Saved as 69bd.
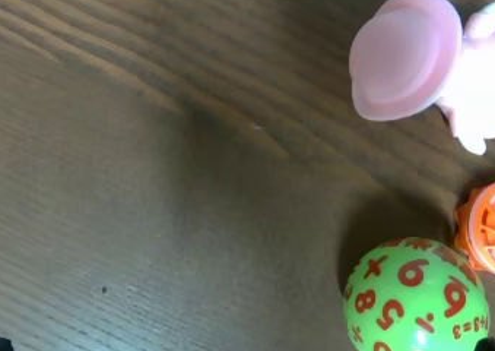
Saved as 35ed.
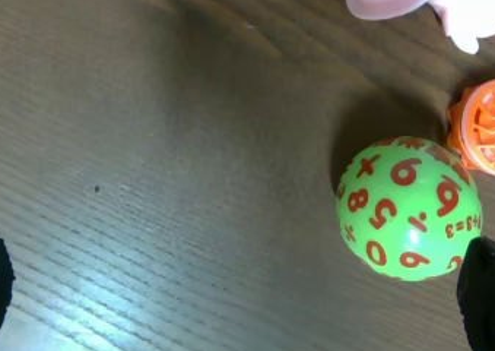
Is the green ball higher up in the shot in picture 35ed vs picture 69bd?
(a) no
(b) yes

(b)

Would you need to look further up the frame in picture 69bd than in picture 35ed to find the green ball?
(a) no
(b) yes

(a)

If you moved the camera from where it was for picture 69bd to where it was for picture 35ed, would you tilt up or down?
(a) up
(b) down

(b)

